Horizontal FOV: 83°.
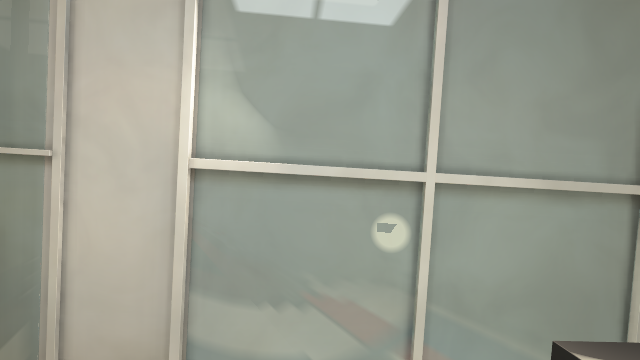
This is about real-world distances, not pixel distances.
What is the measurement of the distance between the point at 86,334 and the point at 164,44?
1.09 metres

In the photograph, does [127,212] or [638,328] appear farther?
[638,328]

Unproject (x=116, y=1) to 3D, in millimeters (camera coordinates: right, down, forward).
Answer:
(-718, -630, 1273)

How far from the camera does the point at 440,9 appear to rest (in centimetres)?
131.9

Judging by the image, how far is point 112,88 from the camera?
1285 millimetres

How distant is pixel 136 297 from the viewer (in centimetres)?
132.3

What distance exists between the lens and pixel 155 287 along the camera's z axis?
1.33 meters

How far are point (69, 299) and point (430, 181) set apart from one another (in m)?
1.39

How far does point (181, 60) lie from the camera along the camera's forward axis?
51.16 inches

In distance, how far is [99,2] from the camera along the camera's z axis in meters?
1.27

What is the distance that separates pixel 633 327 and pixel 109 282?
6.682 feet

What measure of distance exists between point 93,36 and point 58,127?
0.34m

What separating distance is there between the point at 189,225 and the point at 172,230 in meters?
0.06

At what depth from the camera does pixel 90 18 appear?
126.9 cm

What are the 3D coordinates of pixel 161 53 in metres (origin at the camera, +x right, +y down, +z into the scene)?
(-0.568, -0.453, 1.293)

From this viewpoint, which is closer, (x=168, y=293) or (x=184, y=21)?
(x=184, y=21)

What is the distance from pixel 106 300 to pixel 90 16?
3.331 feet

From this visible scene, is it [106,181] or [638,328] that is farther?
[638,328]

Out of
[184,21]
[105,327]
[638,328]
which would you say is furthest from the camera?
[638,328]

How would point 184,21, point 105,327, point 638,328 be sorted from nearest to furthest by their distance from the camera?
point 184,21
point 105,327
point 638,328

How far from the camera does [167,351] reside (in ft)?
4.40

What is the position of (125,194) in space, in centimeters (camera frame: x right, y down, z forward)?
(-70.3, 5.2, 130.4)

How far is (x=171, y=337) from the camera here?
128.3 centimetres
